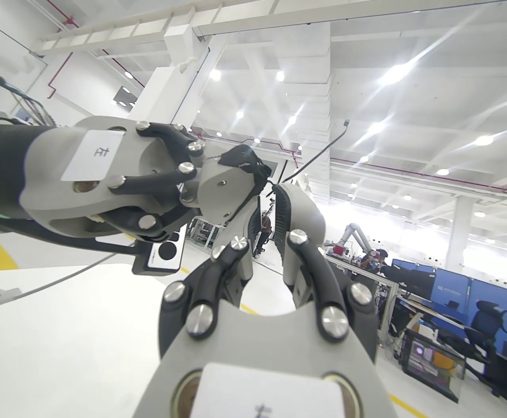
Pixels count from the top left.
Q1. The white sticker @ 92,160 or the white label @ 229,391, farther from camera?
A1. white sticker

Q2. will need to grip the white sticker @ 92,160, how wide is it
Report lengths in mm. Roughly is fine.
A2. 22

